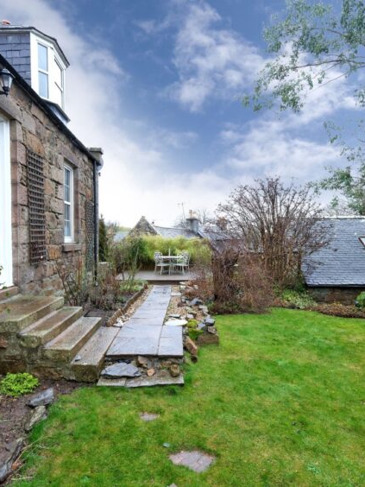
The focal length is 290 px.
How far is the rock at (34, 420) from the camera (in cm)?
251.8
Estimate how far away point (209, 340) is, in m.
4.598
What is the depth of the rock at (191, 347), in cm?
404.5
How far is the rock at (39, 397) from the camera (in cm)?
277.0
